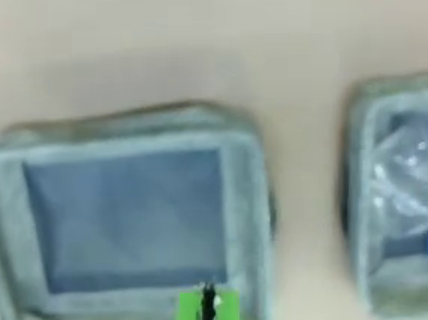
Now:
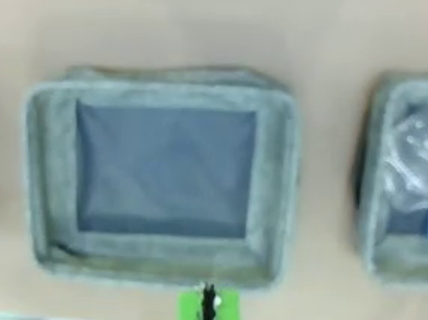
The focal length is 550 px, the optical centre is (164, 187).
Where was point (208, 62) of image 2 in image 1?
[158, 99]
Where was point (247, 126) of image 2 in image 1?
[211, 165]
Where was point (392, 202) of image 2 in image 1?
[385, 228]
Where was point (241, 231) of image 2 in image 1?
[223, 275]
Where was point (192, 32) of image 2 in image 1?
[134, 69]
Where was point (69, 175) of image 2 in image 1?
[30, 240]
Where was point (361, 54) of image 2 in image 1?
[330, 66]
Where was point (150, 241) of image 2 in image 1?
[127, 297]
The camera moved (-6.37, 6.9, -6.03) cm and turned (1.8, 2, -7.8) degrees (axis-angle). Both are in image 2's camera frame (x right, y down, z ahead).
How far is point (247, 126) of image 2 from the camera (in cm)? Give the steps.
Match in image 1: (211, 165)
Lens distortion: small
Without the rotation = (211, 165) rotated by (-1.8, -2, 7.8) degrees = (193, 188)
Parallax in y = 188 - 126 = 62 px
Pixels from centre = 188 - 187 = 1 px
Depth = (focal length · move down - pixels from centre · move ahead) / parallax = (550 · 6.9 - 1 · (-6.03)) / 62 = (3795 - (-6.03)) / 62 = 3801.03 / 62 = 61.3 cm
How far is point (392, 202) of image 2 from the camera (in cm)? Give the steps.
Match in image 1: (385, 228)
Lens distortion: too large to triangulate
Estimated depth ≈ 57.1 cm
